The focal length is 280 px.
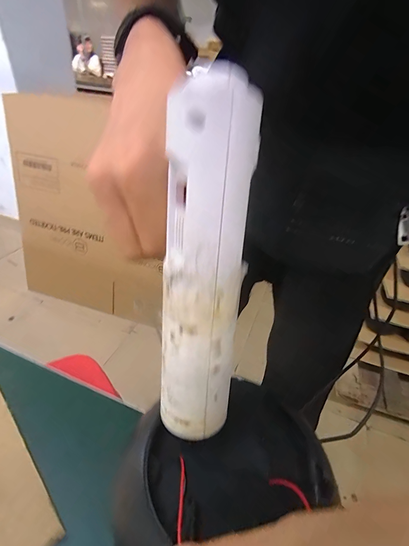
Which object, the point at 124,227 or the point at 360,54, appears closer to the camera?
the point at 360,54

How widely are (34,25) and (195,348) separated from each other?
1877mm

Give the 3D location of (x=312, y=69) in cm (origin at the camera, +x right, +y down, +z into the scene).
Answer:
(13.1, -24.7, 34.5)

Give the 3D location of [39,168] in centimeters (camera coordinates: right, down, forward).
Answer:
(-68.4, -43.1, 117.7)

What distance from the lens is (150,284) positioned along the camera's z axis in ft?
4.21

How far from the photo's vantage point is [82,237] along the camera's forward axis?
49.23 inches

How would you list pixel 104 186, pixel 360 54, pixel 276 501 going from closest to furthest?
pixel 276 501 → pixel 360 54 → pixel 104 186

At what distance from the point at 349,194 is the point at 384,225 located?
5.5 cm

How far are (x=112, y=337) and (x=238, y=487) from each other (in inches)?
46.57

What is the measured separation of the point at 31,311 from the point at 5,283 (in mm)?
266

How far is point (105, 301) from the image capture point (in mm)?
1329

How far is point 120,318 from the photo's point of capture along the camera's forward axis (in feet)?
4.35

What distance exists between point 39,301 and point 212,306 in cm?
151.0

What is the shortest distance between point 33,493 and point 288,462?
18.4 centimetres

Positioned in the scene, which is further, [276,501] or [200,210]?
[276,501]

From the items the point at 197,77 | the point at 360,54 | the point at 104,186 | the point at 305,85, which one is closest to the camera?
the point at 197,77

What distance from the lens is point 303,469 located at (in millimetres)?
163

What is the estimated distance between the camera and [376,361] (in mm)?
1086

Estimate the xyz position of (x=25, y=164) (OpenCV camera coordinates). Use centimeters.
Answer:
(-73.9, -44.7, 117.4)

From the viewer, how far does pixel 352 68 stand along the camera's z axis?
1.076 feet

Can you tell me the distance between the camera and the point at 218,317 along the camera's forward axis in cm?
13.0

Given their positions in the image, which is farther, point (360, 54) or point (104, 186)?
point (104, 186)

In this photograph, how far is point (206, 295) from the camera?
0.12 metres
